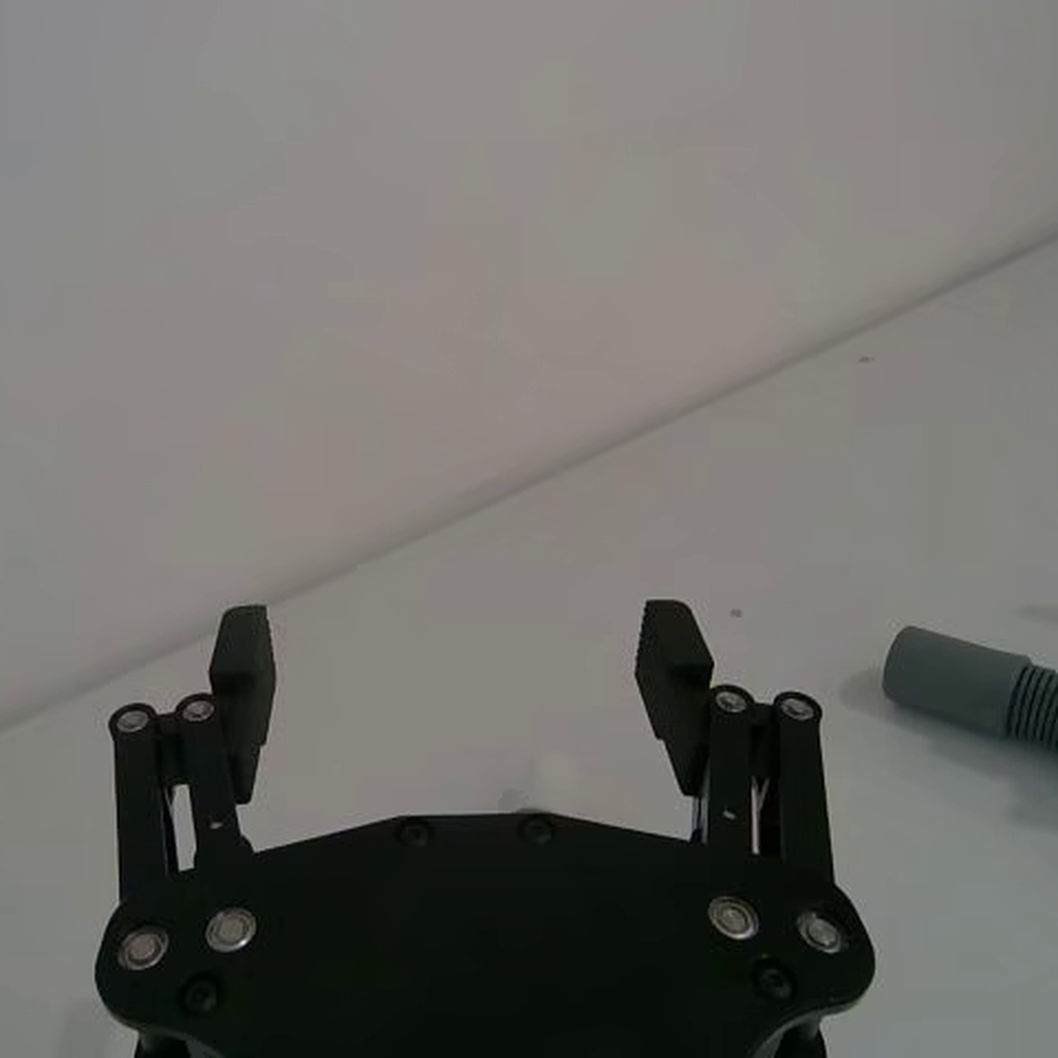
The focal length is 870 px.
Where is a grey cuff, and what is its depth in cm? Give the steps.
Position in the image: (942, 668)
Endpoints: (942, 714), (962, 642)
Apparent size = sqrt((962 - 942)^2 + (714 - 642)^2) = 75 px
True size: about 2.5 cm
Distance = focal length * true size / apparent size = 870 * 2.5 / 75 = 29.0 cm
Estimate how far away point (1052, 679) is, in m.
0.268
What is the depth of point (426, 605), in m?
0.382
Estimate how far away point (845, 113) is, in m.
0.533
